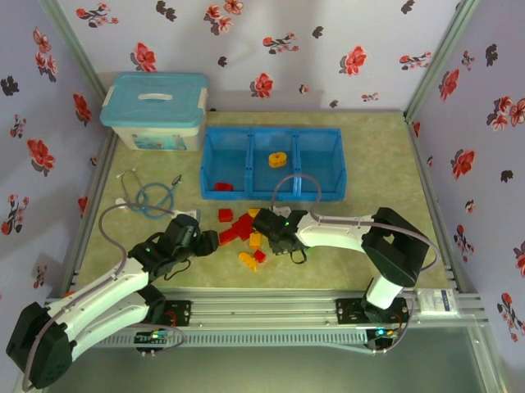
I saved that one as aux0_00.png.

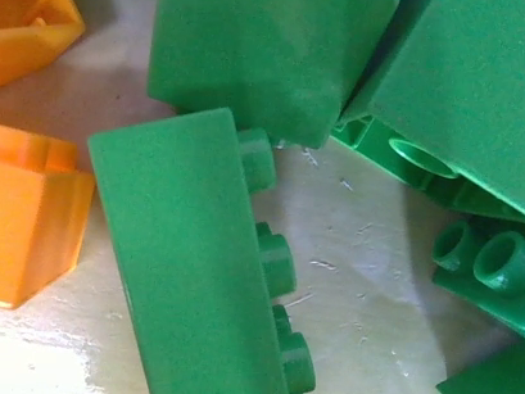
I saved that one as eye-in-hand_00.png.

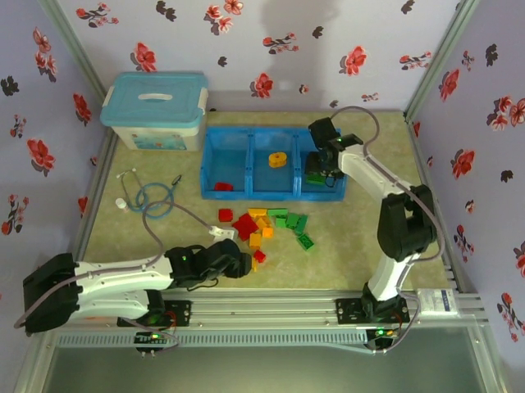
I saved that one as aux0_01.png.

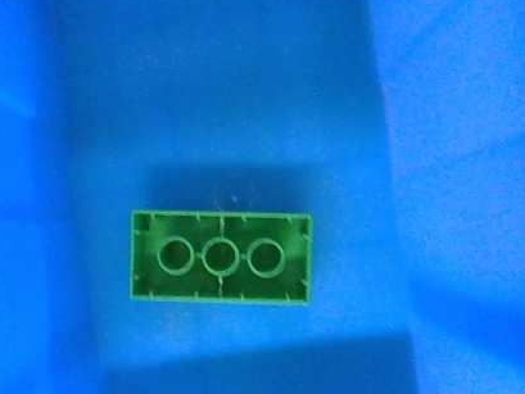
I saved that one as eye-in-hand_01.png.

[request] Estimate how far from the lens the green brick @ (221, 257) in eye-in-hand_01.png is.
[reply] ~17.8 cm
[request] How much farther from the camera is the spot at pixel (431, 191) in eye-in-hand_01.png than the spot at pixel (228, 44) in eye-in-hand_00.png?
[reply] 8.8 cm
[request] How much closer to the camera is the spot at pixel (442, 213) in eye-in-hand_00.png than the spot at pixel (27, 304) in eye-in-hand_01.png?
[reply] 4.3 cm
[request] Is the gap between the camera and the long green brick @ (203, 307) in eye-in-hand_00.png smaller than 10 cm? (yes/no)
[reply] Yes
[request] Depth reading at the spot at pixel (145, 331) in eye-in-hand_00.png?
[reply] ~6.7 cm
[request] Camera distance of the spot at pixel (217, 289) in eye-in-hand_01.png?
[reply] ~17.7 cm
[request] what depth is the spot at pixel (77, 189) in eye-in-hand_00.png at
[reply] ~8.2 cm
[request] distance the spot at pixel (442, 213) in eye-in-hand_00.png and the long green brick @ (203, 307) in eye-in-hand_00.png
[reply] ~5.8 cm
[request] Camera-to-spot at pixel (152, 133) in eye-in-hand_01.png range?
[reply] ~20.0 cm
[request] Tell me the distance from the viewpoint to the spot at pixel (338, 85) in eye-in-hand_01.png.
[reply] ~20.1 cm
